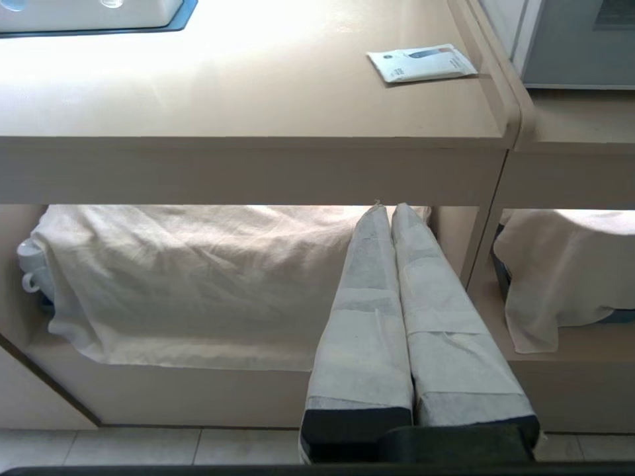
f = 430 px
Please tell me the depth of the spot at (510, 55) as seen from the camera. Give it in m. Answer in JSON.
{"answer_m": 0.506}
For the log: distance between the spot at (106, 422) and the spot at (558, 126) in m? Answer in JSON.
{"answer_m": 1.196}
Give an estimate of the distance between the spot at (229, 375) and the spot at (128, 349). Give it in m. Answer in JSON.
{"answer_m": 0.199}
What's the depth to the spot at (267, 377) in m? Answer in JSON.
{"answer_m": 0.883}
So how far away from us is the spot at (57, 86) in this picture in m? Answer in JSON.
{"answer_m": 0.567}
Looking at this photo, is the spot at (128, 349) or the spot at (106, 422) farther from where the picture was taken? Answer in JSON.
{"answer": "spot at (106, 422)"}
